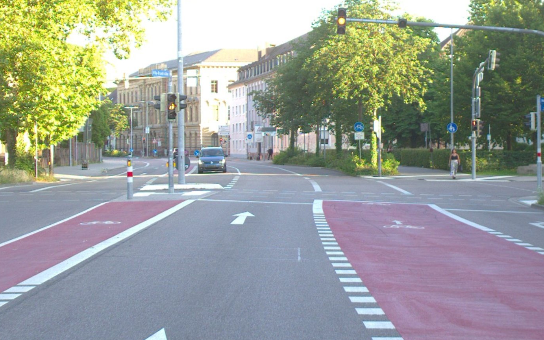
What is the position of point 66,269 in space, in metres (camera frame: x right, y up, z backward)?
(-2.44, -1.17, -15.97)

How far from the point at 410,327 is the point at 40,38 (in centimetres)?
5011

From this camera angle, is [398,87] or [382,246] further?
[398,87]

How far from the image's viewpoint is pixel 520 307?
12901 mm

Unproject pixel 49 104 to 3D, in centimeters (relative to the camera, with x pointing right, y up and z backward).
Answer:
(-1191, 348, -7191)

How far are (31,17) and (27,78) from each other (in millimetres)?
12766

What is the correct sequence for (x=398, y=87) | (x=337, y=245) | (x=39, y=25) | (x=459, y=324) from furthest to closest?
(x=398, y=87) → (x=39, y=25) → (x=337, y=245) → (x=459, y=324)

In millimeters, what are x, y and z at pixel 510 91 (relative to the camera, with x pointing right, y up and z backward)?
(13595, 4419, -77064)

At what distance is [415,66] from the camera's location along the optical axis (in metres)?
74.1

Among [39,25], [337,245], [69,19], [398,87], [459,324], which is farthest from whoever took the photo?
[398,87]

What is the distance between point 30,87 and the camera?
70691 mm

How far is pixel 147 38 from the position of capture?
241 feet

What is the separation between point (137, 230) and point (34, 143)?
160ft

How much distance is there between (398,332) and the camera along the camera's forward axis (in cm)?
1091

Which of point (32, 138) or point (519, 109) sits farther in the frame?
point (519, 109)

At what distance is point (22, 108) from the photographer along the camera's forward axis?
62.1m

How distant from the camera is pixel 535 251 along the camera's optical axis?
790 inches

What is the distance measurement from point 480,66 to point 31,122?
87.4 ft

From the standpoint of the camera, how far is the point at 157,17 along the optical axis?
72.0 metres

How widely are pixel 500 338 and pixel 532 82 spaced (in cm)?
6684

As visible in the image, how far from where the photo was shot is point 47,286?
1404 centimetres

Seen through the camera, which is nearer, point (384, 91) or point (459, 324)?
point (459, 324)

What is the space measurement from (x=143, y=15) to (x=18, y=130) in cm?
901
